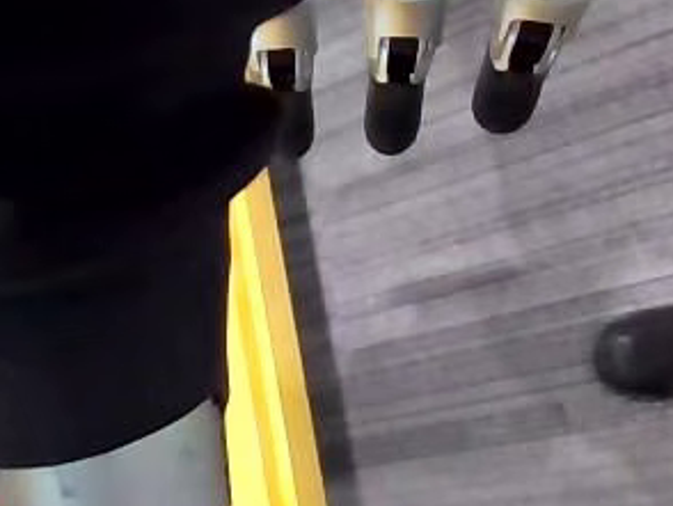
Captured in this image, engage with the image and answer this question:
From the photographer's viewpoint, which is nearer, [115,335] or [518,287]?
[115,335]

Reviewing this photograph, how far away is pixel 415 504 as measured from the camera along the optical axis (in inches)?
24.49

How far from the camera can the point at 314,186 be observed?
2.316ft

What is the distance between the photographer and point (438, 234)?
2.135 feet

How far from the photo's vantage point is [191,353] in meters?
0.06

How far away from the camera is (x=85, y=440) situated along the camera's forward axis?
2.15 inches

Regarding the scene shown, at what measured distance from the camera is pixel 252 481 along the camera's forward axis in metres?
0.47

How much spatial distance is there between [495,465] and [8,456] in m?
0.60

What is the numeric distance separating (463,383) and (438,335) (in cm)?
4.9

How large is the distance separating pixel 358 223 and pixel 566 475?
0.960 ft

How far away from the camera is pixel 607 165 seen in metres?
0.60

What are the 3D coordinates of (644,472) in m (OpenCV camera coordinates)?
(0.245, 0.176, 0.561)

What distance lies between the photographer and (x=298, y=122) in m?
0.17

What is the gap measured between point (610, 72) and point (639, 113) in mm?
44

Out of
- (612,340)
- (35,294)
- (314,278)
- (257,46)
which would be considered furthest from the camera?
(314,278)

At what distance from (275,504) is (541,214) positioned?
1.109 ft

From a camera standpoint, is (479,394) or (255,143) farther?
(479,394)

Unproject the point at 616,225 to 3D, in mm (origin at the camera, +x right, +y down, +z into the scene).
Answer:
(232, -22, 595)

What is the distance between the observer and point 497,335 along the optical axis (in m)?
0.62

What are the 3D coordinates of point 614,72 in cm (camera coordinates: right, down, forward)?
(23.3, -15.2, 61.3)

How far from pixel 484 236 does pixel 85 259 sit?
60.5 centimetres

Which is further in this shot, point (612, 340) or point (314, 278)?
point (314, 278)

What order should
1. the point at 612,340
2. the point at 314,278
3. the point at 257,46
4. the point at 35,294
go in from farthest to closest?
the point at 314,278, the point at 612,340, the point at 257,46, the point at 35,294
